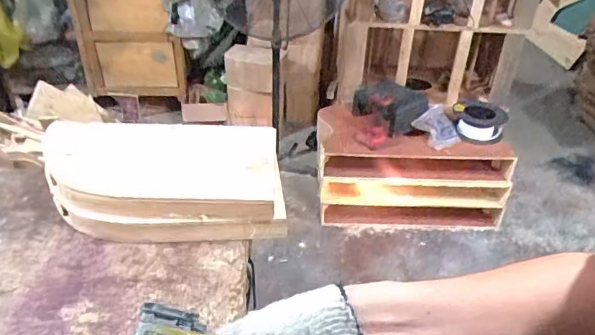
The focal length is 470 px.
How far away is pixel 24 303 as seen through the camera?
73.2 cm

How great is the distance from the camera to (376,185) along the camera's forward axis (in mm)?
1912

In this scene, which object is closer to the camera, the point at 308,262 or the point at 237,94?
the point at 308,262

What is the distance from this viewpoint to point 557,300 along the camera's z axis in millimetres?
369

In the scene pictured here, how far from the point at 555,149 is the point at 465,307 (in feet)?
7.471

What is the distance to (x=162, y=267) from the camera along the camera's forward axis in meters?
0.807

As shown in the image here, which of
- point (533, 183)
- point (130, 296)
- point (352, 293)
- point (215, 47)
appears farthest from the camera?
point (215, 47)

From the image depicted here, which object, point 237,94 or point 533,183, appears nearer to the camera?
point 533,183

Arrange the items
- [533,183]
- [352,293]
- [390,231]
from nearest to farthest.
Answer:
[352,293] → [390,231] → [533,183]

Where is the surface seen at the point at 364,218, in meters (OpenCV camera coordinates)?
(0.281, 0.215, 1.976)

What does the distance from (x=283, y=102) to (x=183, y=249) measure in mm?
1770

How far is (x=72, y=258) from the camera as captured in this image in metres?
0.812

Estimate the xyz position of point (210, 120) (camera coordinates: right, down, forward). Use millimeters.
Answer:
(-476, -259, 2596)

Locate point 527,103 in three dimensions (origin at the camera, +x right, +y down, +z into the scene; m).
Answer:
(1.297, -0.358, 2.659)

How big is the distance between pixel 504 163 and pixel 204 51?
5.694 ft

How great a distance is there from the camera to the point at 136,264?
0.804 m

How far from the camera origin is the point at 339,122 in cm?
206.2

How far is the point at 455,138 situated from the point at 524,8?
557 mm

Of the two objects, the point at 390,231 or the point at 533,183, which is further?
the point at 533,183

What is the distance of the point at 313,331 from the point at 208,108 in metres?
2.272

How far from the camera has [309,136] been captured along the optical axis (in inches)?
101.12

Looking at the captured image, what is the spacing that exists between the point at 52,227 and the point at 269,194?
416 mm

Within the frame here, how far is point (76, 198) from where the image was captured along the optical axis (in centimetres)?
83.6
